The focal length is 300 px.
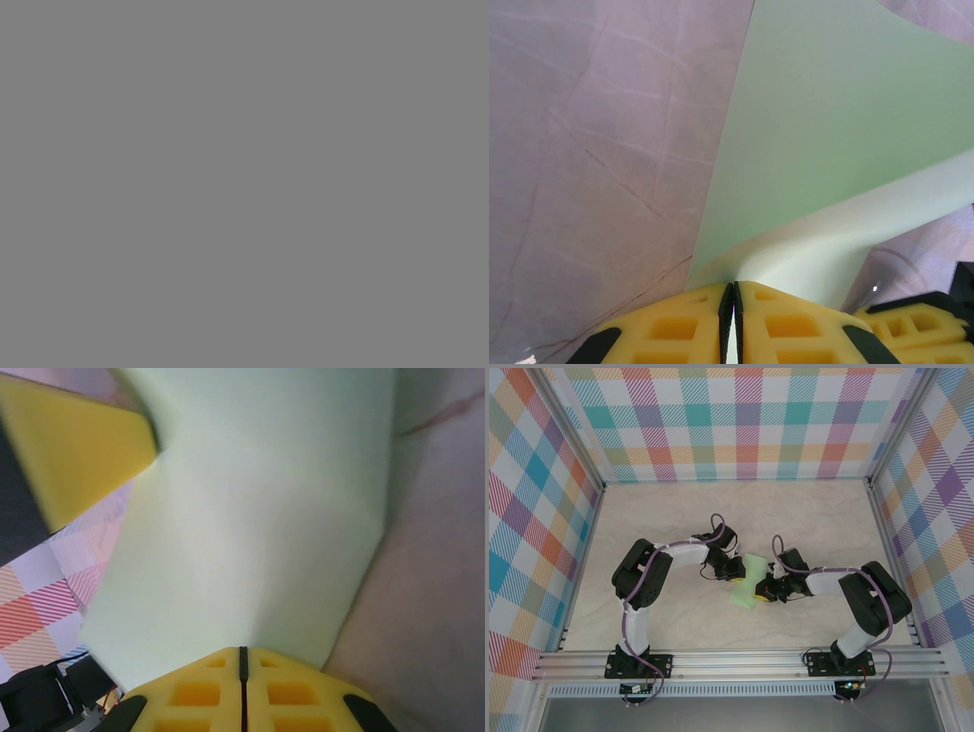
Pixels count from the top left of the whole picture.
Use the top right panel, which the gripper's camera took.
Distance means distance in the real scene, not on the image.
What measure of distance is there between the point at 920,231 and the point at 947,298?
49mm

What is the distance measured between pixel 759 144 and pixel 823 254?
6.3cm

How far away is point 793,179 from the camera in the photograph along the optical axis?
0.288 ft

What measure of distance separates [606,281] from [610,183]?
24mm

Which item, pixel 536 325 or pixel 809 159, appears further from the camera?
pixel 809 159

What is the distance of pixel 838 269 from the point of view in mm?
129

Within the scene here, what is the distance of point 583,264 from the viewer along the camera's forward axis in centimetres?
6.1

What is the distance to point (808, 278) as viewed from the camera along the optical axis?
11.7cm

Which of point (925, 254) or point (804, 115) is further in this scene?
point (925, 254)

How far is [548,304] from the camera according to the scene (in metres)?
0.060

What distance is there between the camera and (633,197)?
6.2 centimetres

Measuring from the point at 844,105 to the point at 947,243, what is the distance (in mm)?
205

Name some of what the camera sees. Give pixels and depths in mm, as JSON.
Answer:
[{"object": "sheet", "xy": [830, 114], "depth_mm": 86}]

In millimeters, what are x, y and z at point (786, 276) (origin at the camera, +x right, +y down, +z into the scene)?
(22, 34, 107)

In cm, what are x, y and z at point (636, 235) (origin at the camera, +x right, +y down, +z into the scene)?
(-2.0, 1.2, 6.6)

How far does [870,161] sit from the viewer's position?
0.356 feet

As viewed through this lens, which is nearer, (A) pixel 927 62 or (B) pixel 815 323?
(B) pixel 815 323

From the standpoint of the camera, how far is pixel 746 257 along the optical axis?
89 mm
